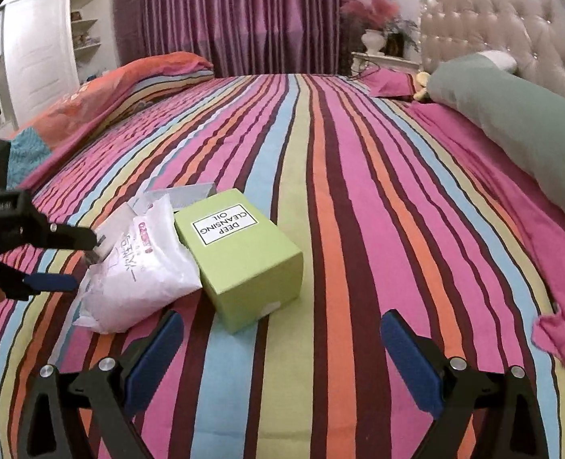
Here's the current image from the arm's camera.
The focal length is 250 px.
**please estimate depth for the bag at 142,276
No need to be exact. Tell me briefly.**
Maybe 14 cm.

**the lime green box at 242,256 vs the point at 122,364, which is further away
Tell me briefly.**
Looks like the lime green box at 242,256.

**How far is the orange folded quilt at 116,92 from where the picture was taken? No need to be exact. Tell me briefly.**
Its depth is about 57 cm.

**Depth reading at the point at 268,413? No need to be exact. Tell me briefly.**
About 11 cm from the camera.

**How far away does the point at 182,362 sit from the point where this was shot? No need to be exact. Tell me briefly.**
Roughly 14 cm from the viewpoint.

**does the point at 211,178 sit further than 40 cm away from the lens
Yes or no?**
No.

